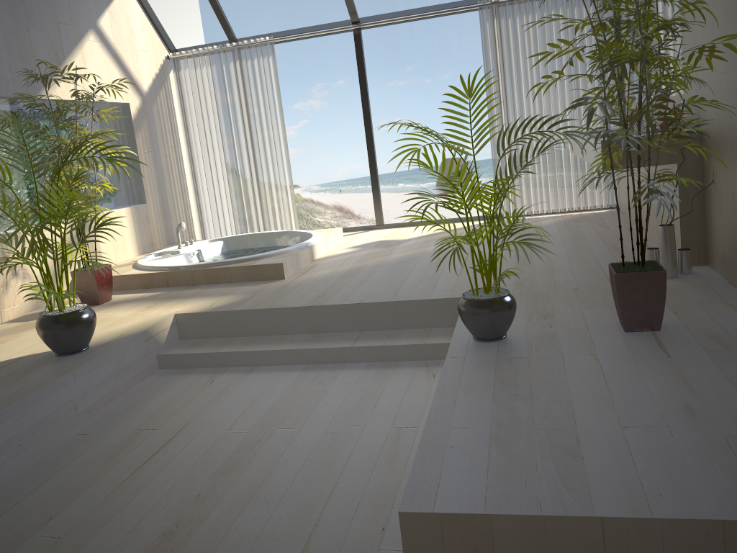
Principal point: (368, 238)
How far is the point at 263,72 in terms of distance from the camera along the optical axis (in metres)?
6.65

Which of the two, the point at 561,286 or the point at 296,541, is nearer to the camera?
the point at 296,541

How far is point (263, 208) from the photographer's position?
6883 millimetres

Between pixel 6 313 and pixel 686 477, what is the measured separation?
440 cm

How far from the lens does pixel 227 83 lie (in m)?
6.74

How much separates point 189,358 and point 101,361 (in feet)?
1.83

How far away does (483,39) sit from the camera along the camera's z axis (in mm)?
6098

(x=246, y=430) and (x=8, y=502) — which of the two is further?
(x=246, y=430)

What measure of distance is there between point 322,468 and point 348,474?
0.12 meters

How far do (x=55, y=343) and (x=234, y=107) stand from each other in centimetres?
392

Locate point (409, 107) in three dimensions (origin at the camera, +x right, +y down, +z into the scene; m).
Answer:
(1.07, -3.39, 16.53)

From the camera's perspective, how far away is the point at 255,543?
6.56 feet

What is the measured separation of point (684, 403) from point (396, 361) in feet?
5.54

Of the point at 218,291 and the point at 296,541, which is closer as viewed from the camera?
the point at 296,541

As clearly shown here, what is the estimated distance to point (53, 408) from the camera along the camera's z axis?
2.97 metres

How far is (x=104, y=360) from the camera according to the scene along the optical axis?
3354mm

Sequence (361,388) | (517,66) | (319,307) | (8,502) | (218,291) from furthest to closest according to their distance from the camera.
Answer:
1. (517,66)
2. (218,291)
3. (319,307)
4. (361,388)
5. (8,502)

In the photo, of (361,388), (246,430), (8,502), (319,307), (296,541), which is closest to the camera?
(296,541)

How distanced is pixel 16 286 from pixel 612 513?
4.37m

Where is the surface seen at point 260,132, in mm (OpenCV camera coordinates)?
(-1143, -1127, 6769)

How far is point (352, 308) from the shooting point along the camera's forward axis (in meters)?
3.76

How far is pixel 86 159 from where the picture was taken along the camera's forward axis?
10.5ft

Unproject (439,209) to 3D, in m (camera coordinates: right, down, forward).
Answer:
(1.88, -0.77, 16.88)
